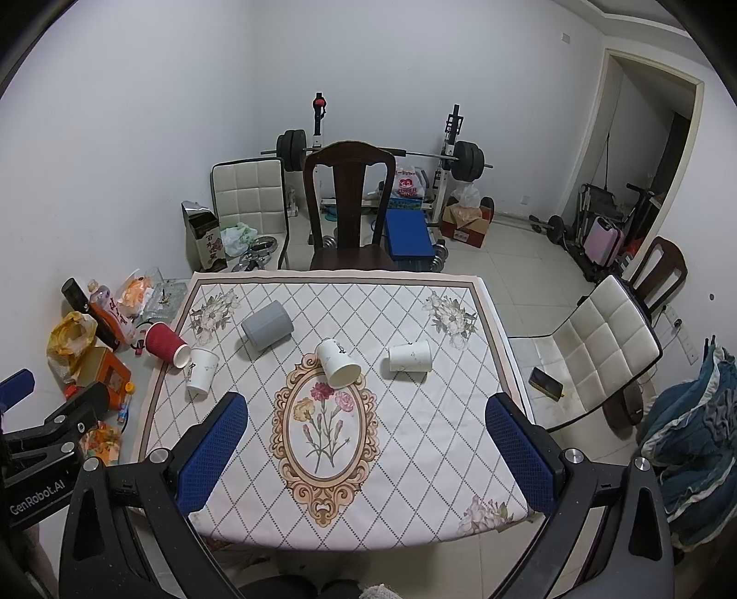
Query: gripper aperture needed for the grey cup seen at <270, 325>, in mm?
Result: ~104 mm.
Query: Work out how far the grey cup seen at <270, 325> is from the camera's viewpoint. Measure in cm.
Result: ~59.2 cm.
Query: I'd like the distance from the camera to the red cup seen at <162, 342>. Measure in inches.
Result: ~21.1 in.
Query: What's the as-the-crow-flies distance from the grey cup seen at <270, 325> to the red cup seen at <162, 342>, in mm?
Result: ~276 mm.
